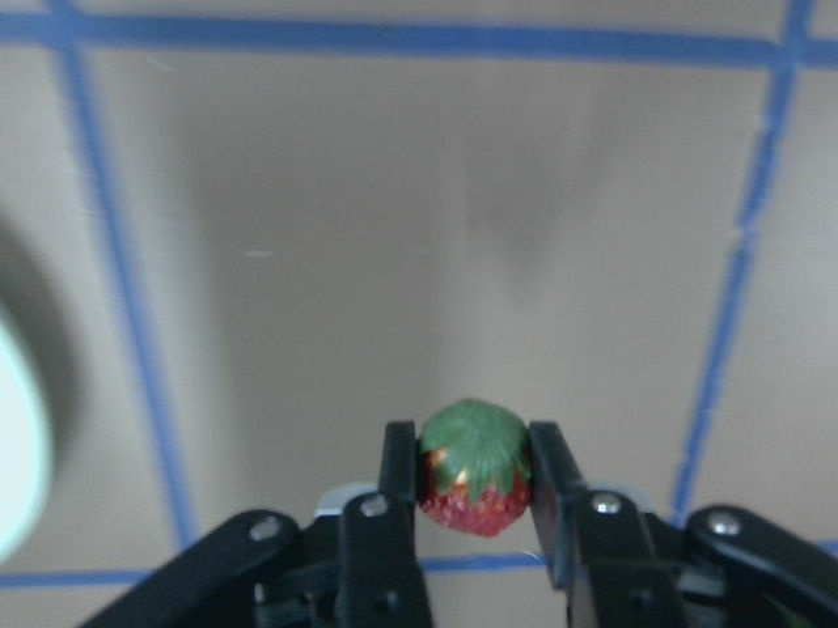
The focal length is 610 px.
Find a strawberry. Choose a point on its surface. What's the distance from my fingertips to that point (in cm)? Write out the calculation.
Where the fingertips would meet: at (473, 460), depth ~ 15.9 cm
Strawberry: at (473, 444), depth ~ 14.1 cm
Ahead = object depth - fingertip depth = 14.1 - 15.9 = -1.8 cm
Right of the fingertips ~ -0.1 cm
Down from the fingertips ~ -0.8 cm
Straight-line distance = sqrt(ahead**2 + right**2 + down**2) = sqrt((-1.8)**2 + (-0.1)**2 + (-0.8)**2) = 2.0 cm
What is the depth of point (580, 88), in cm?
19.8
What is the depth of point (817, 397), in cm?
26.9
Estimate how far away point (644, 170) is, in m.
0.213
